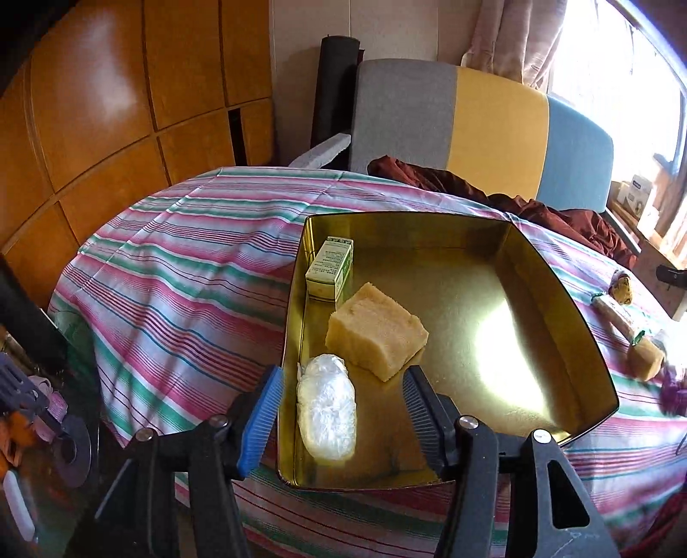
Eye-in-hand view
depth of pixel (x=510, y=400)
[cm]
Approximately 19 cm
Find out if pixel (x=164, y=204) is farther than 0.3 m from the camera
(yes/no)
Yes
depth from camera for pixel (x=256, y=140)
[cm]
Approximately 103 cm
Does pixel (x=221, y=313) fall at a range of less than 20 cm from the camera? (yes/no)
No
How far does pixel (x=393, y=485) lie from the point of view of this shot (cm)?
Approximately 15 cm
